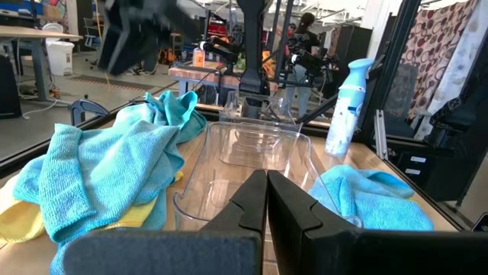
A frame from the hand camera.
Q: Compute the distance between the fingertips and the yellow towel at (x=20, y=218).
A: 31.3 cm
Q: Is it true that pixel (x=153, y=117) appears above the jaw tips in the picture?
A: yes
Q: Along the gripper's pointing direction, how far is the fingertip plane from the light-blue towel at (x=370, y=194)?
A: 21.4 cm
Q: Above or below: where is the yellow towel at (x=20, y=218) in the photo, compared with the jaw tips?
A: below
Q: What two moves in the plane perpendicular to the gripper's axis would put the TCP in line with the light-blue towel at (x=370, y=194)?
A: 17.1 cm to the right, 14.2 cm down
